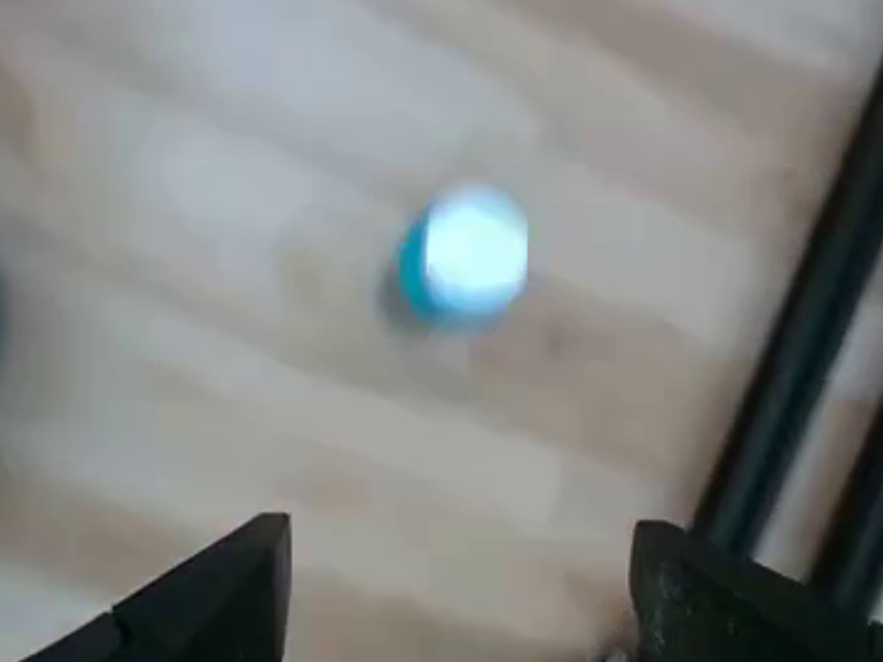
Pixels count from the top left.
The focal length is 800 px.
<question>Compute the depth of the white cap at (464, 253) in camera coordinates. Answer in centimetres.</question>
<answer>20.3 centimeters</answer>
<question>Vertically, in the tool's frame, how far is it from the tool tip's line to the white cap at (464, 253)? Answer in centimetres.</question>
<answer>up: 2.2 centimeters</answer>
